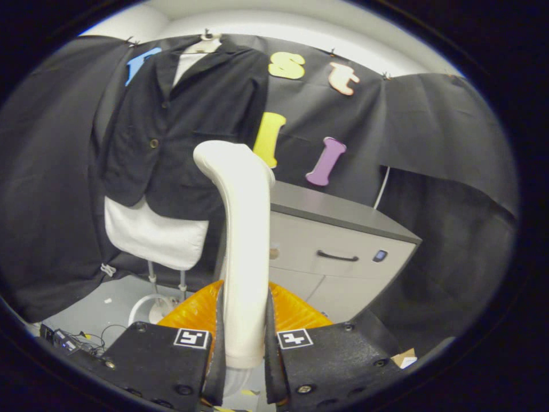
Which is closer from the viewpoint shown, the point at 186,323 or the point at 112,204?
the point at 186,323

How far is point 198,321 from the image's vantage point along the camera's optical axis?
7.3cm

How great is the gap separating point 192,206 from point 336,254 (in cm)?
36.9

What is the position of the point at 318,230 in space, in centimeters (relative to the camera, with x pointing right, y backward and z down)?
(9.5, -38.1, 5.9)

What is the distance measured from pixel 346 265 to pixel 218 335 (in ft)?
1.399

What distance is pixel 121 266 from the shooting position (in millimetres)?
1052

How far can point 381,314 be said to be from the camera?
27.65 inches

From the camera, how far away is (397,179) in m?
0.879

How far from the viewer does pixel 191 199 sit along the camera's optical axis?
1.330 ft

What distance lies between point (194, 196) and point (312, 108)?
819mm

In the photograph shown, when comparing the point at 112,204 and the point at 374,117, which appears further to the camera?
the point at 374,117

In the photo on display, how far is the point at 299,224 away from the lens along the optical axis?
37.3 cm

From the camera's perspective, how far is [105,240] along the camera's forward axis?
0.899 metres

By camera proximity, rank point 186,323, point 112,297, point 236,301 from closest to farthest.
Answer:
point 186,323, point 236,301, point 112,297

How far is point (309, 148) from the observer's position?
3.035ft

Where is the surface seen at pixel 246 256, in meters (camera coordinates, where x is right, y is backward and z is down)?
(-0.018, -0.117, 0.038)

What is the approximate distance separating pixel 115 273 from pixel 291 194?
1592mm
